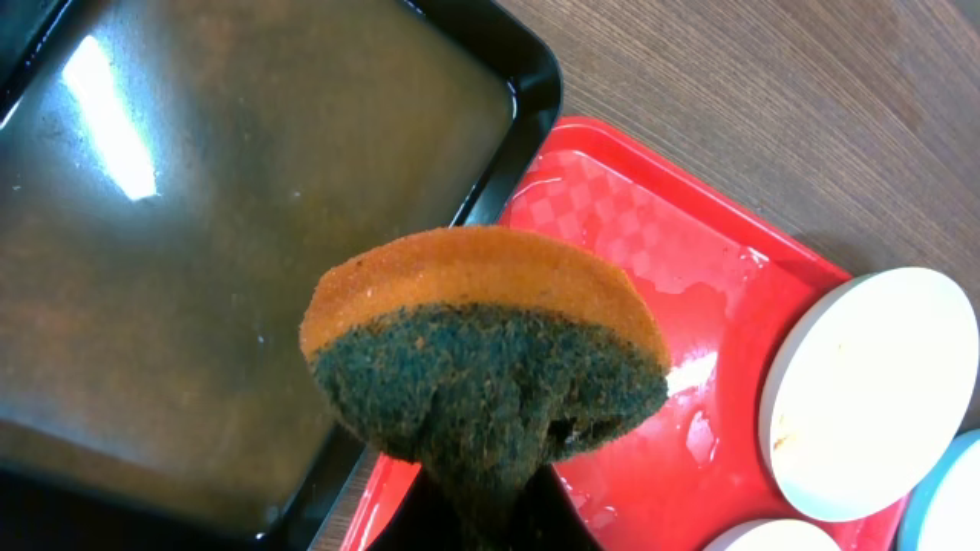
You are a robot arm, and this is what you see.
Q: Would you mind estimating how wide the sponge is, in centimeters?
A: ~4.5 centimeters
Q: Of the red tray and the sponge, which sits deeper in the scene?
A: The red tray
